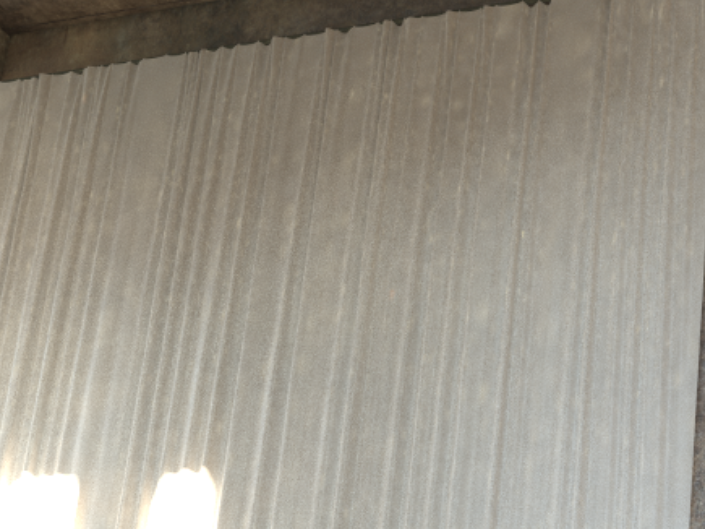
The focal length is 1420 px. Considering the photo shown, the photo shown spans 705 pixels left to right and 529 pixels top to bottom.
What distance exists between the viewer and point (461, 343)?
11910mm

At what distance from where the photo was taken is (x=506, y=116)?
12618 millimetres

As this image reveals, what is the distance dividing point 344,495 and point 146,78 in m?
5.08

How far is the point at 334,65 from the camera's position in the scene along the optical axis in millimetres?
13705

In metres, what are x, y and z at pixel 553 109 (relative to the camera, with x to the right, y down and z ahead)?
(1.71, -1.29, 12.44)

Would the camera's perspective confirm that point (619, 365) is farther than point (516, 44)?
No

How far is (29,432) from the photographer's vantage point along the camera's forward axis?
44.2ft

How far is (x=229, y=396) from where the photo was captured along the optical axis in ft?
41.8

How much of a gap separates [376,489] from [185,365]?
237 cm

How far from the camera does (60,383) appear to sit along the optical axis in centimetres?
1360

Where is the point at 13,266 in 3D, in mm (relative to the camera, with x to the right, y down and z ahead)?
(-3273, 67, 14479)

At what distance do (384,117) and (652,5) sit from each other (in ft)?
8.25

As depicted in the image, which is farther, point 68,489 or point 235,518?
point 68,489

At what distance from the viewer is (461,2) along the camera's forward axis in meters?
13.6

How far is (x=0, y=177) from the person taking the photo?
593 inches

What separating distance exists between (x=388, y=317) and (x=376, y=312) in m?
0.17

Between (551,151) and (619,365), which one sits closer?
(619,365)

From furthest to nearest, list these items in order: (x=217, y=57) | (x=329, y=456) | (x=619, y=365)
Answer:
(x=217, y=57)
(x=329, y=456)
(x=619, y=365)

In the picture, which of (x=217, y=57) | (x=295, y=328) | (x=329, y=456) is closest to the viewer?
(x=329, y=456)

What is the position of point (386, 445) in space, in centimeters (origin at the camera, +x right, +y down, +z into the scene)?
(27, 148, 1177)

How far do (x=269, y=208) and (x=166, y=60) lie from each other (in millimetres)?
2225

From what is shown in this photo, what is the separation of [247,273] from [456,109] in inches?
93.3

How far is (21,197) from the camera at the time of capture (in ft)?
48.4
